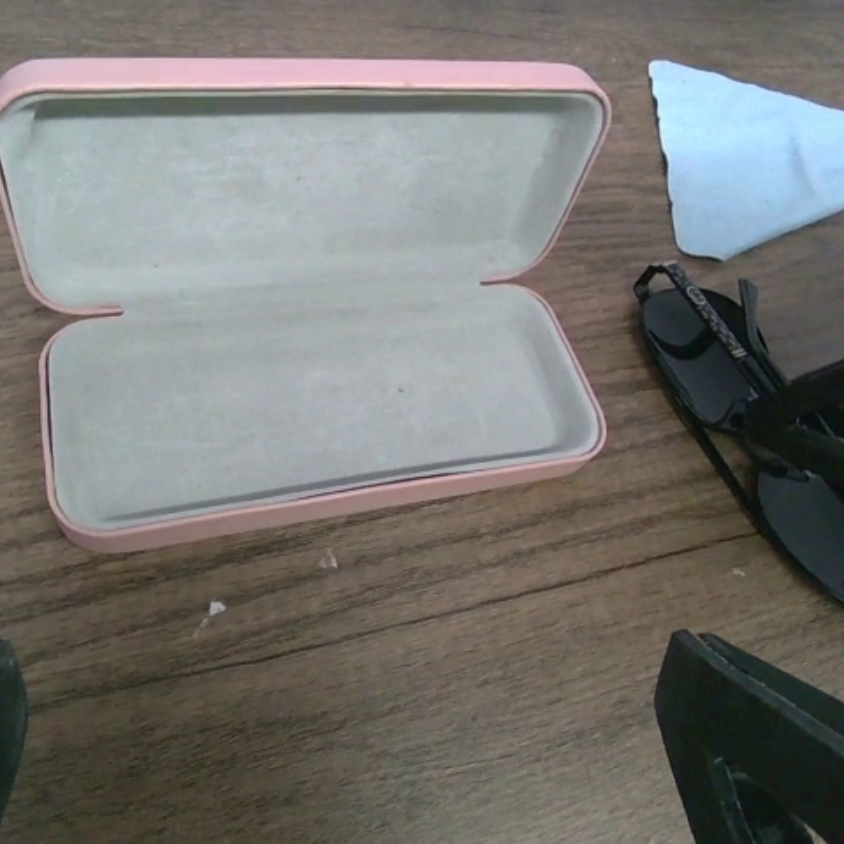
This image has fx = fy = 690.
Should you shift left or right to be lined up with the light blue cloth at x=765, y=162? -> right
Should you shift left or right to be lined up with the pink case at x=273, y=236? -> left
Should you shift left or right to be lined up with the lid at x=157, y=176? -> left
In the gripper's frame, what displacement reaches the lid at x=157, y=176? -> left: 0.049 meters, up: 0.055 meters and forward: 0.122 meters
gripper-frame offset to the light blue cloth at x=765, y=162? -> right: 0.204 meters, up: 0.050 meters and forward: 0.278 meters
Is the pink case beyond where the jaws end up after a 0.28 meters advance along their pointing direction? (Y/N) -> N
